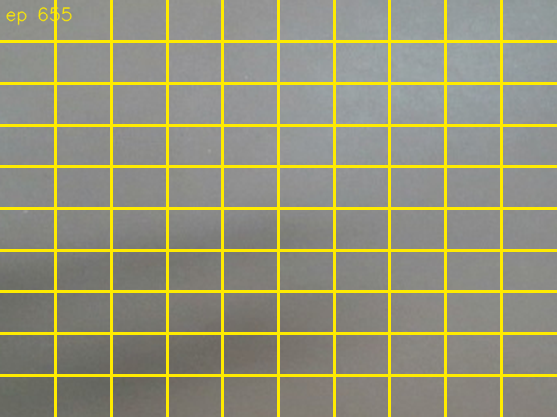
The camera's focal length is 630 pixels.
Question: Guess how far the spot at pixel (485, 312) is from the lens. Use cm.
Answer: about 57.9cm

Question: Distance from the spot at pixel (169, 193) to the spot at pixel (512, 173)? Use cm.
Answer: about 31.4cm

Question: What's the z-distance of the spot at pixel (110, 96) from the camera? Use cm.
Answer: about 58.2cm

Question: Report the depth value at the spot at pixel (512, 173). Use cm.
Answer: about 56.3cm

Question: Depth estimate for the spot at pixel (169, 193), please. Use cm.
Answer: about 58.8cm

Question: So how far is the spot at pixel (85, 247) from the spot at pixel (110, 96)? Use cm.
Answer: about 14.2cm

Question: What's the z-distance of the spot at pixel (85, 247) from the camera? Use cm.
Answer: about 59.9cm

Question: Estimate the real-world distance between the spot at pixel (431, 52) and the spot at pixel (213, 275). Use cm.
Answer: about 28.3cm

